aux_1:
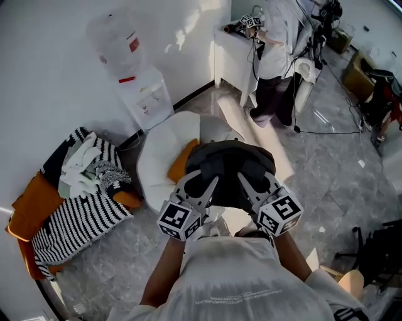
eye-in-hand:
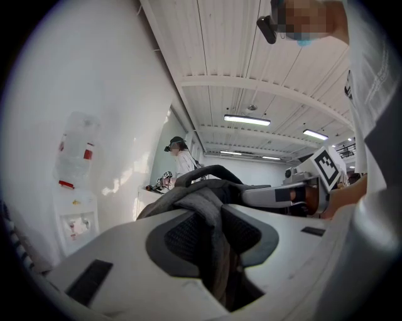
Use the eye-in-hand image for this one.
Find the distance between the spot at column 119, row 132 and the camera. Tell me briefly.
Approximately 0.77 m.
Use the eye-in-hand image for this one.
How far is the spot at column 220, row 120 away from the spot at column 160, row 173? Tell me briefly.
Straight line: 2.25 m.
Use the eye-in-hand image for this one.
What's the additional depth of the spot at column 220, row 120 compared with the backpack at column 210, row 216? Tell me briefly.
My estimate is 2.71 m.
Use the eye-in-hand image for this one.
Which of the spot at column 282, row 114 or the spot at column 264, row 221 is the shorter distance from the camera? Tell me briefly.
It looks like the spot at column 264, row 221 is nearer.
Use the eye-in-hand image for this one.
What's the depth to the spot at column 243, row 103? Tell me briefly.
Maybe 1.96 m.
